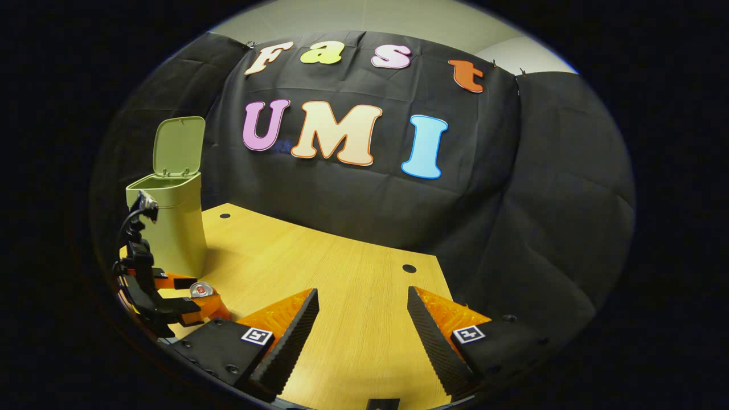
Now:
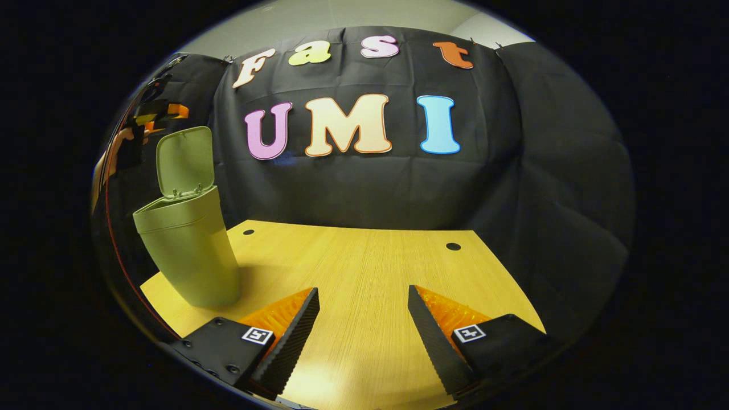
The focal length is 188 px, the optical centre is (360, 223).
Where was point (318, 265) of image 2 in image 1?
[278, 260]
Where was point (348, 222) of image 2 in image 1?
[316, 225]
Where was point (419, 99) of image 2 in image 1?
[413, 117]
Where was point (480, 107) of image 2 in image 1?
[476, 135]
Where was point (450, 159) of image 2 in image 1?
[428, 184]
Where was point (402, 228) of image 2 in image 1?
[366, 240]
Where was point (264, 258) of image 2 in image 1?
[231, 244]
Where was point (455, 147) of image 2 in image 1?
[436, 173]
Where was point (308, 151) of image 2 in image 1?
[294, 151]
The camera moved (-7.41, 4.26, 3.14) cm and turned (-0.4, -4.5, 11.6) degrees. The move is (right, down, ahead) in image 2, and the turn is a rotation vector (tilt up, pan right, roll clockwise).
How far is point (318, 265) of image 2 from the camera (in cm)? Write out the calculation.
In image 1: (278, 260)
Lens distortion: too large to triangulate
Depth ≈ 52.6 cm
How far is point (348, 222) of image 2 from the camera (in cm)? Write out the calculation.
In image 1: (316, 225)
Lens distortion: small
With the camera's turn undone = (316, 225) rotated by (0.4, 4.5, -11.6) degrees = (332, 231)
Shift in x = 332 - 348 = -16 px
Pixels from centre = 332 - 360 = -28 px
Depth = (focal length · move right - pixels from centre · move ahead) / shift = (188 · (-7.41) - (-28) · 3.14) / (-16) = (-1393.08 - (-87.92)) / (-16) = -1305.16 / (-16) = 81.6 cm
